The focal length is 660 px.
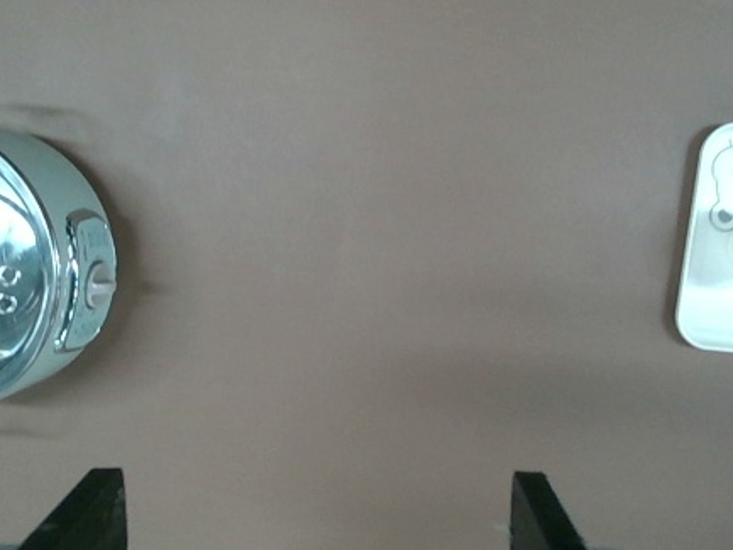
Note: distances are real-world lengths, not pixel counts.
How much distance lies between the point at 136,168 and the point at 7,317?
7.00 inches

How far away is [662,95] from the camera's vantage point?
0.631 meters

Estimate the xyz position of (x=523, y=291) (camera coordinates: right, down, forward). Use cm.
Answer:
(15.4, 1.6, 64.7)

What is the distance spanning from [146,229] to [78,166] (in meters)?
0.088

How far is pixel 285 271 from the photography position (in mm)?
640

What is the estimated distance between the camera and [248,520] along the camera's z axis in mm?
665

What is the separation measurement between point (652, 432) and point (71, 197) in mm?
594

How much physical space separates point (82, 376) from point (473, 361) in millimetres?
387

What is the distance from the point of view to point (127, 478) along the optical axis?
65.7 cm

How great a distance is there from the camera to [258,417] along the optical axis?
65.4 cm

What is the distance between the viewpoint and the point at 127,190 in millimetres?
628

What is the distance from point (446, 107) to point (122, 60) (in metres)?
0.312

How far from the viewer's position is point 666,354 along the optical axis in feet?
2.157

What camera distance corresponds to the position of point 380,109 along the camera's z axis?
626 mm

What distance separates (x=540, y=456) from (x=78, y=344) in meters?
0.453

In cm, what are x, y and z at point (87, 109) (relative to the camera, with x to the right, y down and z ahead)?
(-26.8, -15.9, 61.9)

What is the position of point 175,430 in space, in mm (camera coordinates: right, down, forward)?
(-191, 155, 654)

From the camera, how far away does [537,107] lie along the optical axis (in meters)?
0.629
